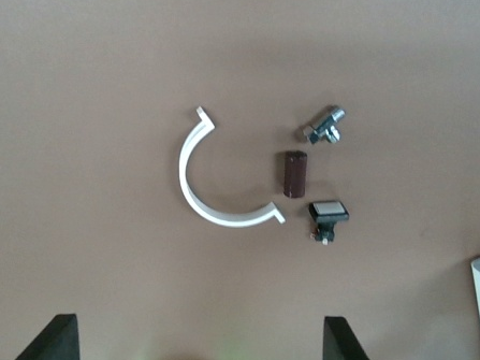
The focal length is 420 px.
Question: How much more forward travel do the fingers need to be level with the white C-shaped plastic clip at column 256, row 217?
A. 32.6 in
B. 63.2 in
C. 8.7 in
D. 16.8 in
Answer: D. 16.8 in

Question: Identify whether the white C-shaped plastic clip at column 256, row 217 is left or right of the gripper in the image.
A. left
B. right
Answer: B. right

